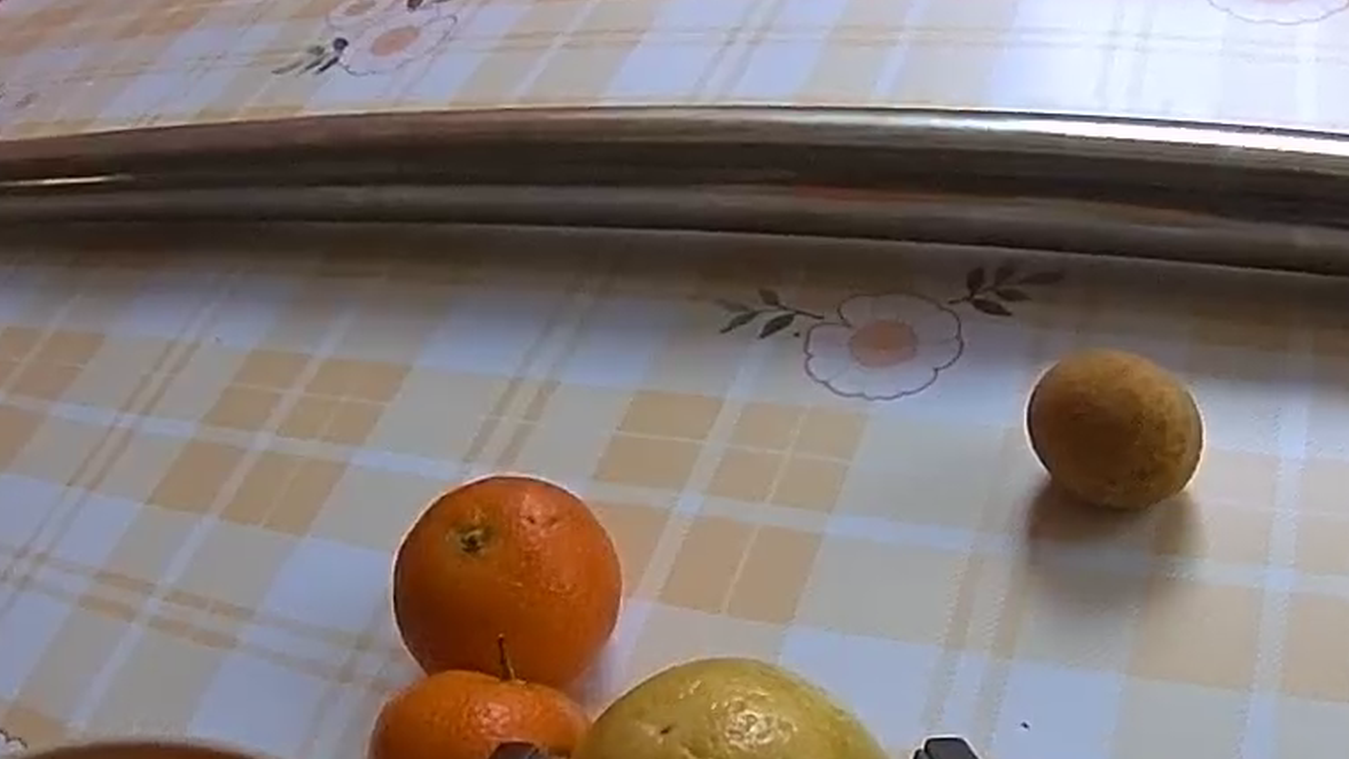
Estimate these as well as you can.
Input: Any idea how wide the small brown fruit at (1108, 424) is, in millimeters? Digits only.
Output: 30
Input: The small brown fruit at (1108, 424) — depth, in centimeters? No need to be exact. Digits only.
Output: 21
